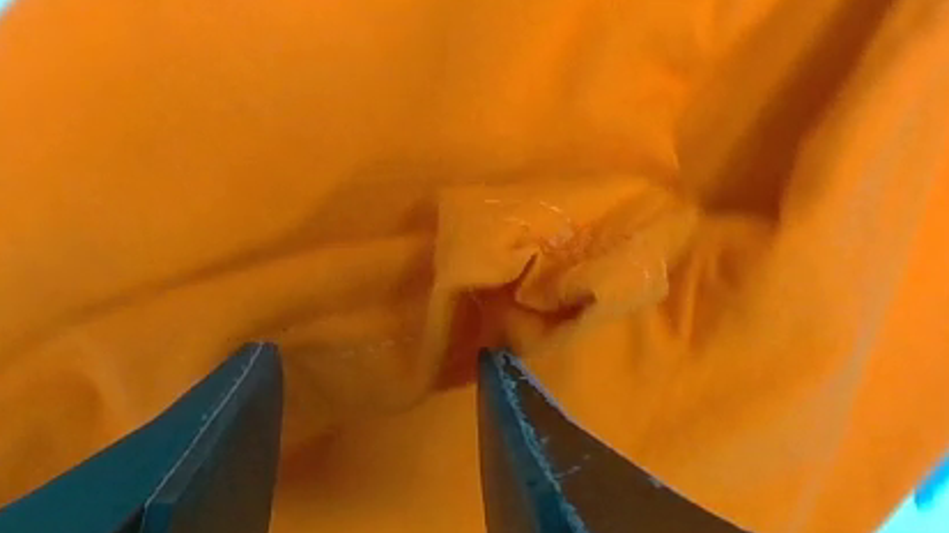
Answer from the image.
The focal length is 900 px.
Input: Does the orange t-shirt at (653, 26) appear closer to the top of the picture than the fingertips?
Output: Yes.
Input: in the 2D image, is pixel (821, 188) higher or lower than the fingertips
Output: In the 2D image, pixel (821, 188) appears higher than the fingertips.
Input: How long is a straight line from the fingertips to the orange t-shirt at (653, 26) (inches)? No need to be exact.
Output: Close to 3 in.
